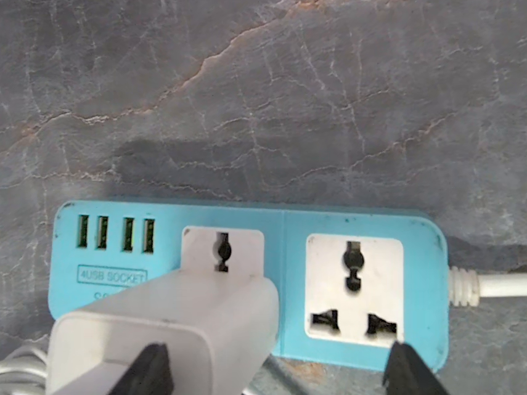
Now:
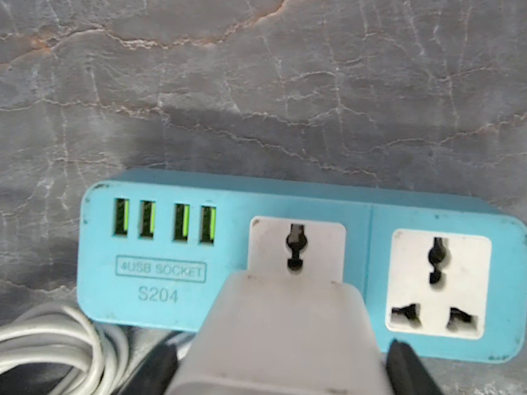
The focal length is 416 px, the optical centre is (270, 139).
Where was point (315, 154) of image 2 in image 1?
[239, 193]
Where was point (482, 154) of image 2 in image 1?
[393, 172]
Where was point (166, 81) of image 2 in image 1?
[117, 146]
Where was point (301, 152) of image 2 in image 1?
[227, 192]
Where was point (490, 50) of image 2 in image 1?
[385, 74]
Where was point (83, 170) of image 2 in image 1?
hidden
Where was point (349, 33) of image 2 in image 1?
[257, 82]
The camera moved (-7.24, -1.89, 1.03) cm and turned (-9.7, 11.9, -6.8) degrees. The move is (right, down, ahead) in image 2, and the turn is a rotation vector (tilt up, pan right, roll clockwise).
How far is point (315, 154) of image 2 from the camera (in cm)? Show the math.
Match in image 1: (239, 193)
Lens distortion: small
With the camera's turn undone = (239, 193) rotated by (9.7, -11.9, 6.8) degrees = (148, 113)
Shift in x = 148 - 315 = -167 px
Pixels from centre = 148 - 270 = -122 px
Depth = (focal length * move right - pixels from centre * move ahead) / shift = (416 * (-7.24) - (-122) * 1.03) / (-167) = (-3011.84 - (-125.66)) / (-167) = -2886.18 / (-167) = 17.3 cm
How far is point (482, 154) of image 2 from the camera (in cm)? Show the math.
Match in image 1: (393, 172)
Lens distortion: small
With the camera's turn undone = (393, 172) rotated by (9.7, -11.9, 6.8) degrees = (303, 110)
Shift in x = 303 - 482 = -179 px
Pixels from centre = 303 - 270 = 33 px
Depth = (focal length * move right - pixels from centre * move ahead) / shift = (416 * (-7.24) - 33 * 1.03) / (-179) = (-3011.84 - 33.99) / (-179) = -3045.83 / (-179) = 17.0 cm
